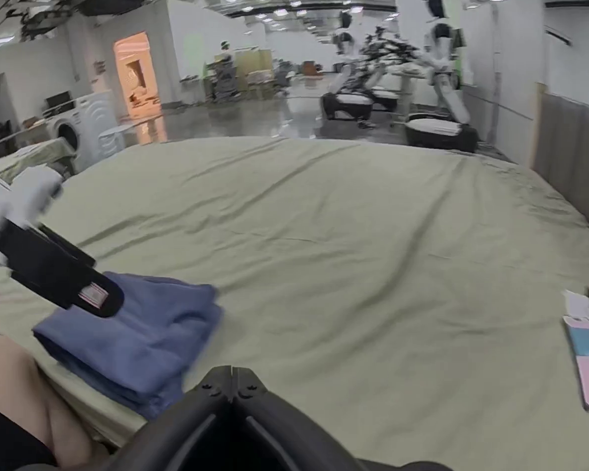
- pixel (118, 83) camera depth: 618.4 cm
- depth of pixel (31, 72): 407.1 cm
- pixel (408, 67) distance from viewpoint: 330.8 cm
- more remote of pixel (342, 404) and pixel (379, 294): pixel (379, 294)
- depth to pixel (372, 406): 25.2 cm
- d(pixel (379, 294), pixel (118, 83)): 878.8 cm
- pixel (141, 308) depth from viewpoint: 31.1 cm
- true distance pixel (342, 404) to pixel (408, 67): 420.4 cm
